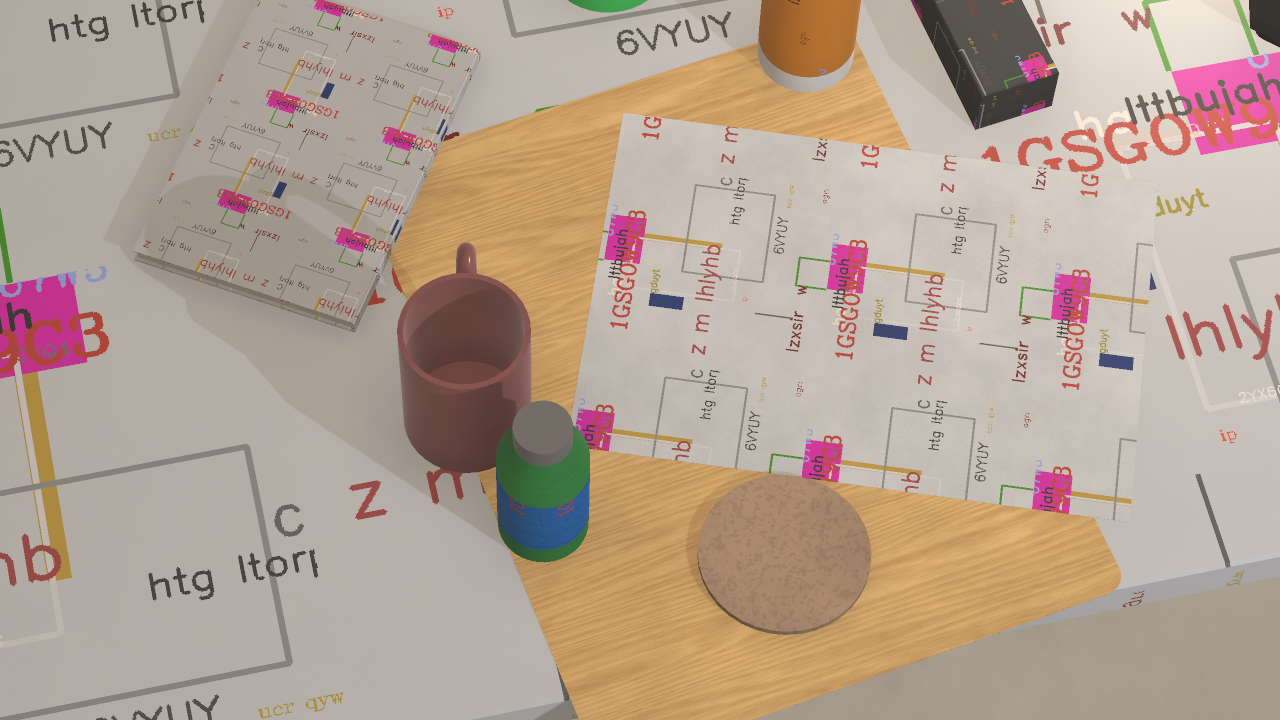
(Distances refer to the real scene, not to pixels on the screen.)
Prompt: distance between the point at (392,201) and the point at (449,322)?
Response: 0.11 m

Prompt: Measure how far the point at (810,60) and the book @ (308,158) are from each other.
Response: 0.28 m

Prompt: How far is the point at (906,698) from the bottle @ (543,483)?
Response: 0.78 m

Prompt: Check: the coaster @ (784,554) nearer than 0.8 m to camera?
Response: No

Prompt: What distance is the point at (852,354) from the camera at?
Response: 1.92 m

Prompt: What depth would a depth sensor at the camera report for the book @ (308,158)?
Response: 1.96 m

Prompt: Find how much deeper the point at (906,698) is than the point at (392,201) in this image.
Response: 0.56 m

